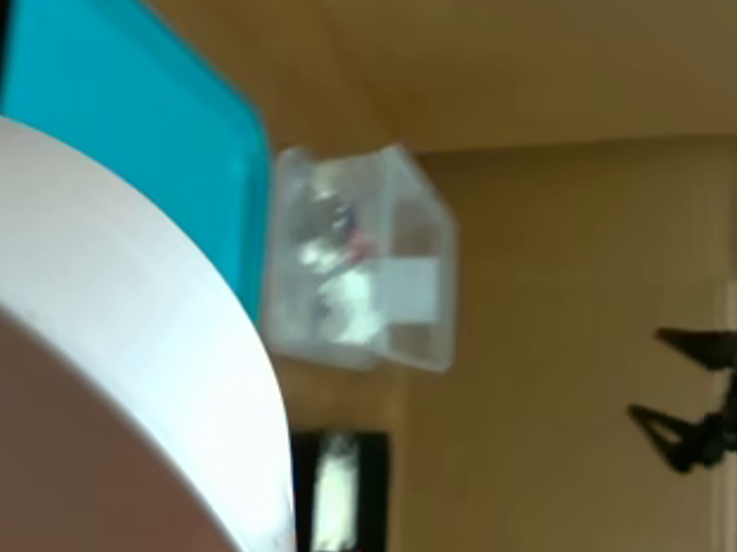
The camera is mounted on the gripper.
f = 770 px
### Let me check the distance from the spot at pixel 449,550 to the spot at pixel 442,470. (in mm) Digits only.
122

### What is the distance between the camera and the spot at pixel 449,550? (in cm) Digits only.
117.8

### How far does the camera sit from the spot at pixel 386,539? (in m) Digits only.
0.939

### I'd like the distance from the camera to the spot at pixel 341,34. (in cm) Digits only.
85.9

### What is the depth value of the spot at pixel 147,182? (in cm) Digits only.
47.6

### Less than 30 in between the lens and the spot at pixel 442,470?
Nope

